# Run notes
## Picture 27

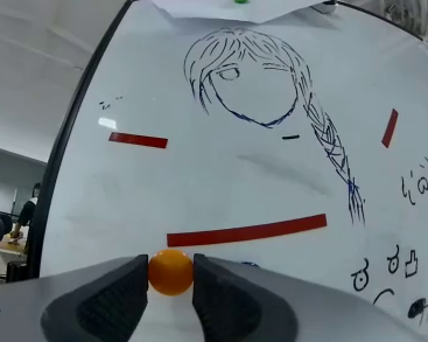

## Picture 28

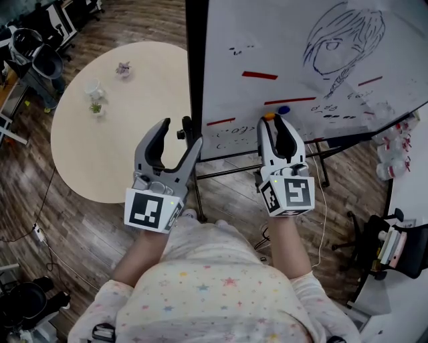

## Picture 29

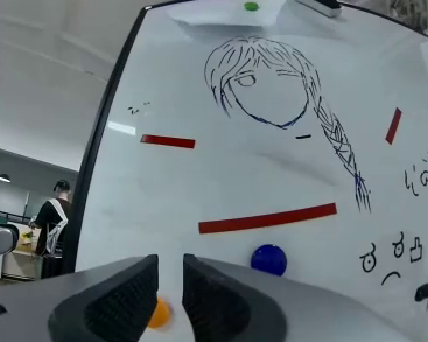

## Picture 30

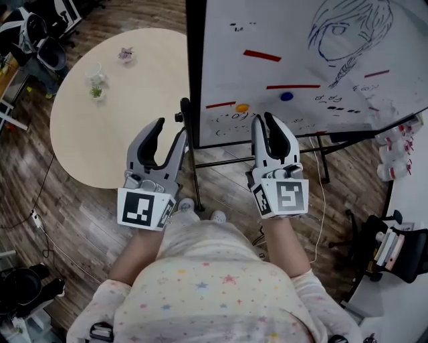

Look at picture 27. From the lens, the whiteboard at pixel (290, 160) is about 6.0 inches away.
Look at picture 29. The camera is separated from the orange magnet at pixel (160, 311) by 4.8 inches.
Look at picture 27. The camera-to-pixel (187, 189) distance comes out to 5.6 inches.
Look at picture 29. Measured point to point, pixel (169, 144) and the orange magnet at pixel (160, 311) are 6.3 inches apart.
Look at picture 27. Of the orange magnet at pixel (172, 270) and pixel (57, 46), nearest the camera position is the orange magnet at pixel (172, 270).
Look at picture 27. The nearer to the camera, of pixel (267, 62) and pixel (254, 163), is pixel (254, 163).
